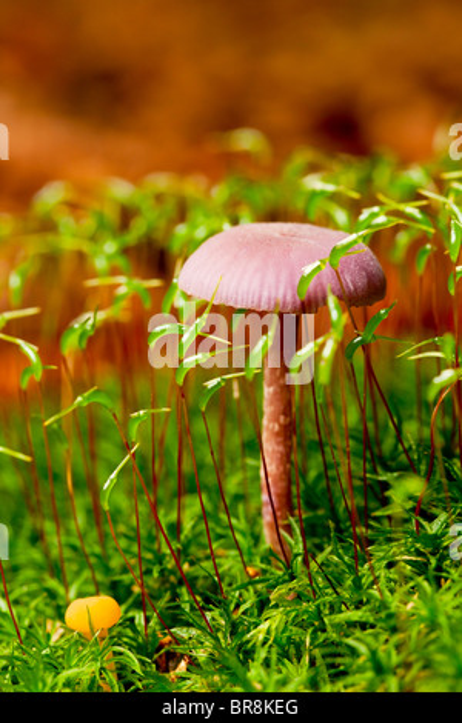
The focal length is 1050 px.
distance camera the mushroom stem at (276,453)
17.7cm.
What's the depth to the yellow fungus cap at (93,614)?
15.9cm.
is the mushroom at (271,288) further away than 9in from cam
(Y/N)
N.
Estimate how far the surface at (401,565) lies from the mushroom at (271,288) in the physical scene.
4.7cm.
